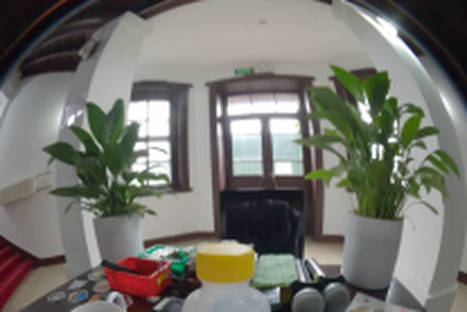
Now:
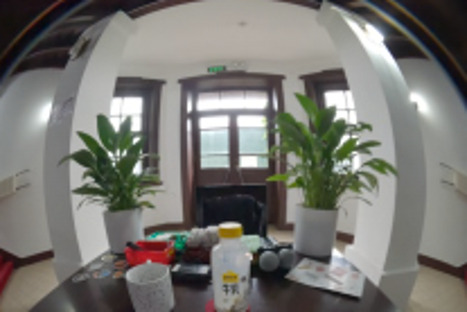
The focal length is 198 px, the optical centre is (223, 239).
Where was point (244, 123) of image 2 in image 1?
[277, 127]
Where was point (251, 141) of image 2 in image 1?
[285, 146]
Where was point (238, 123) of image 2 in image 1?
[270, 127]
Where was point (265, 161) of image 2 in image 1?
[299, 167]
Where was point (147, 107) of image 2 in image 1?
[175, 111]
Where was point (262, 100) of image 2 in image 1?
[294, 103]
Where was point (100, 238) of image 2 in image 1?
hidden
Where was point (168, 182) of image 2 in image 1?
[198, 188]
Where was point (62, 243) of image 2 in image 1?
[72, 248]
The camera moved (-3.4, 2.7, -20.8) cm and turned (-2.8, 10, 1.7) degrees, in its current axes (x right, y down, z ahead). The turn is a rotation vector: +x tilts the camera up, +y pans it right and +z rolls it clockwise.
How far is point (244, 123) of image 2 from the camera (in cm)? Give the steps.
Match in image 1: (277, 127)
Lens distortion: too large to triangulate
Depth: about 322.7 cm
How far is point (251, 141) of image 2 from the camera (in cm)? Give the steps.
Match in image 1: (285, 146)
Lens distortion: too large to triangulate
Depth: about 333.2 cm
